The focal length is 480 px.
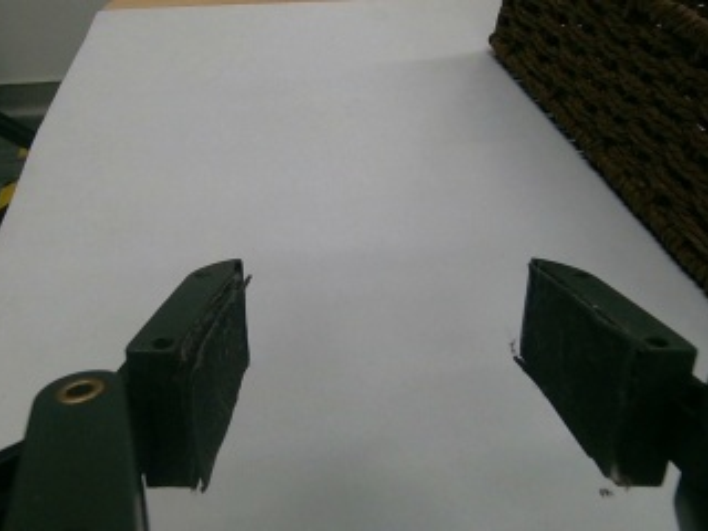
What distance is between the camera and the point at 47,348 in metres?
0.16

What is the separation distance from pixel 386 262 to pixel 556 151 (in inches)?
4.81

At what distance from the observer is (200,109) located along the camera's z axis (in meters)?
0.27

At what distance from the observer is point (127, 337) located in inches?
6.54

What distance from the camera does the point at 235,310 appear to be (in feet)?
0.29

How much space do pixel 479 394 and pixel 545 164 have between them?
13.8 cm

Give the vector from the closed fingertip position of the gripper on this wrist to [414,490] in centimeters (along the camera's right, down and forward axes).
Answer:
(1.2, 5.7, 2.4)

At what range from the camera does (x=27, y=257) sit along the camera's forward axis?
188mm

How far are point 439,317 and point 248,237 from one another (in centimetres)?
8.5

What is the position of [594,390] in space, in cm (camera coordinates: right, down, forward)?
(4.0, 2.1, 8.1)

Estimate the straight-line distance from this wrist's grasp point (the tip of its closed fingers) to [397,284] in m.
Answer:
0.07

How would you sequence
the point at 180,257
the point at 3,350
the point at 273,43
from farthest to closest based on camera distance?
the point at 273,43 > the point at 180,257 > the point at 3,350

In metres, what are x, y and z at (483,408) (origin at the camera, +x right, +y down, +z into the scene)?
(0.041, 0.046, 0.155)

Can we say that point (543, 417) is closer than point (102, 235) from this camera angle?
Yes

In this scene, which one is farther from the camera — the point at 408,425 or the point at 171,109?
the point at 171,109

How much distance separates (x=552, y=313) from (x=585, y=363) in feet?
0.04

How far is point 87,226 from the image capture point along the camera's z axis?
20.1cm

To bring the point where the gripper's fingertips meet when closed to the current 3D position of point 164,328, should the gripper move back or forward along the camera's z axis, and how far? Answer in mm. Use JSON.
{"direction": "back", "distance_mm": 41}

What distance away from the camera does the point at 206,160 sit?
235 millimetres

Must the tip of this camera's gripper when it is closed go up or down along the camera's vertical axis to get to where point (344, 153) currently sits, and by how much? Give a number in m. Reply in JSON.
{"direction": "up", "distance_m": 0.064}

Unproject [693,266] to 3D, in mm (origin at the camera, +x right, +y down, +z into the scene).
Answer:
(134, 0, 193)

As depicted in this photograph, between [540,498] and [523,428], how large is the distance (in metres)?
0.02

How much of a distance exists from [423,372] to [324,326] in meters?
0.04

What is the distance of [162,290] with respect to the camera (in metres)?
0.18

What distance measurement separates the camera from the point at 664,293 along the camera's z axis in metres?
0.19

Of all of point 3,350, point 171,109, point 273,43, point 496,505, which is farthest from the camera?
point 273,43
